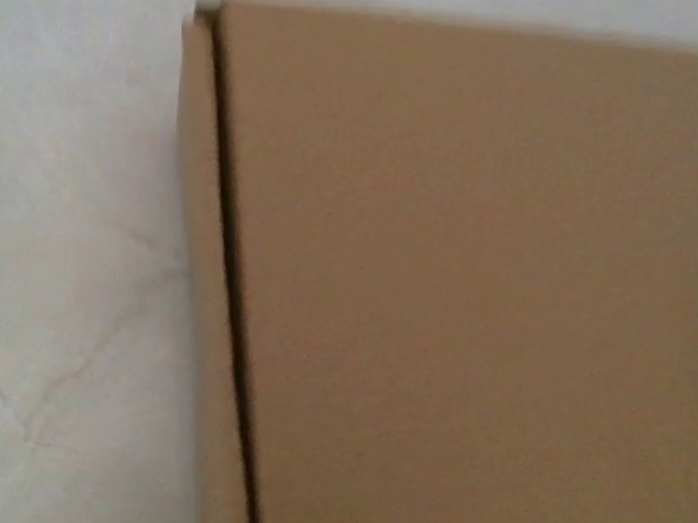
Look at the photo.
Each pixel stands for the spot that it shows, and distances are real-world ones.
The vector from pixel [153, 224] to pixel [680, 7] has a length of 259 millimetres.
Looking through the camera, pixel [165, 37] is about 227 millimetres away.
Looking at pixel [320, 167] and pixel [17, 24], what sits nearer the lens is pixel [320, 167].
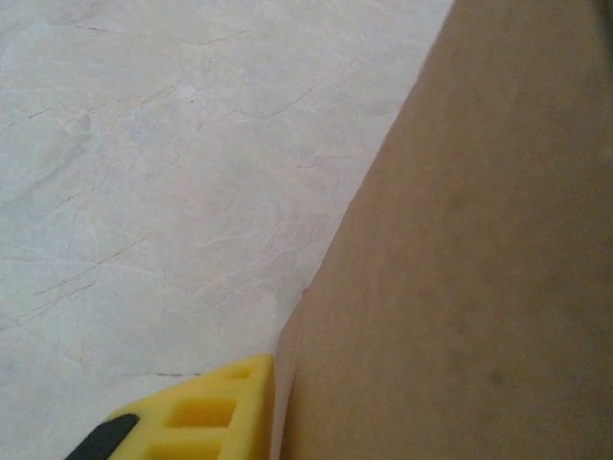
The vector from pixel [127, 81] to pixel [21, 103] has a length of 53 millimetres.
Looking through the camera, pixel [270, 70] is about 234 millimetres away.
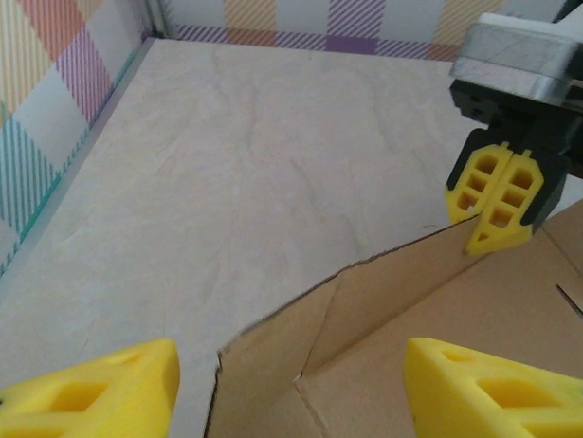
The vector from pixel [352, 82] to pixel [274, 273] has a length of 321 millimetres.
Looking through the camera, pixel [396, 4] is about 582 millimetres away.
